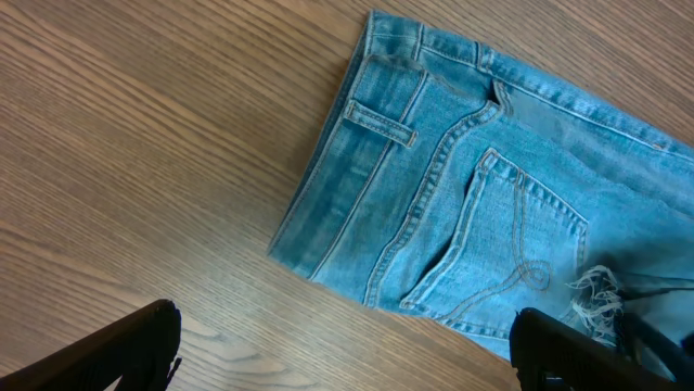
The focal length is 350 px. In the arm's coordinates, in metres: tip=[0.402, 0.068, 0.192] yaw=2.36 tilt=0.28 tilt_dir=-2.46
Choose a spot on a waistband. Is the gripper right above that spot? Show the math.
Waistband: pixel (325, 190)
Going straight down, the gripper lands at: (340, 208)
Gap right in the image ≈ -0.010 m
Gap up in the image ≈ 0.011 m
Image right, in the arm's axes = (cos(yaw), sin(yaw)) = (cos(2.36), sin(2.36)) = (-0.710, 0.704)
Image up, in the arm's axes = (-sin(yaw), cos(yaw)) = (-0.704, -0.710)
Move = gap right × image right + gap up × image up = -0.010 × (-0.710, 0.704) + 0.011 × (-0.704, -0.710) = (-0.001, -0.015) m
New position = tip + move = (0.402, 0.068) + (-0.001, -0.015) = (0.401, 0.053) m
Distance to move = √((-0.001)² + (-0.015)²) = 0.015 m
Lined up (within 0.02 m)? 0.015 < 0.02, so yes
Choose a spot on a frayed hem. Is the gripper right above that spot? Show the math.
Frayed hem: pixel (590, 291)
Going straight down, the gripper lands at: (340, 208)
Gap right in the image ≈ 0.201 m
Gap up in the image ≈ -0.074 m
Image right, in the arm's axes = (cos(yaw), sin(yaw)) = (cos(2.36), sin(2.36)) = (-0.710, 0.704)
Image up, in the arm's axes = (-sin(yaw), cos(yaw)) = (-0.704, -0.710)
Move = gap right × image right + gap up × image up = 0.201 × (-0.710, 0.704) + (-0.074) × (-0.704, -0.710) = (-0.091, 0.194) m
New position = tip + move = (0.402, 0.068) + (-0.091, 0.194) = (0.311, 0.262) m
Distance to move = √((-0.091)² + 0.194²) = 0.214 m
Lined up (within 0.02 m)? 0.214 ≥ 0.02, so no
